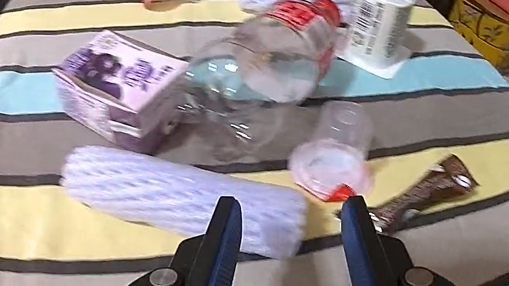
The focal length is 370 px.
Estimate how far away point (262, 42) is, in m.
0.20
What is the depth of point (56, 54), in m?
0.25
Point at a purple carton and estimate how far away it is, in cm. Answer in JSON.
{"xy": [117, 83], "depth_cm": 18.5}
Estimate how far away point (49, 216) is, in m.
0.15
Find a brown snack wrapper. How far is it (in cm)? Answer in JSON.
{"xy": [426, 192], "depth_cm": 18.8}
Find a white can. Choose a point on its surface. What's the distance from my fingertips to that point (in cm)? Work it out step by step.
Where the fingertips would meet: at (294, 208), depth ~ 13.1 cm
White can: at (381, 28), depth ~ 27.4 cm
Ahead = object depth - fingertip depth = 27.4 - 13.1 = 14.3 cm
Right of the fingertips ~ 6.6 cm
Down from the fingertips ~ -9.7 cm
Total distance = sqrt(ahead**2 + right**2 + down**2) = sqrt(14.3**2 + 6.6**2 + (-9.7)**2) = 18.5 cm
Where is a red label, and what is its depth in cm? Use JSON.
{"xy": [301, 14], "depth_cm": 22.3}
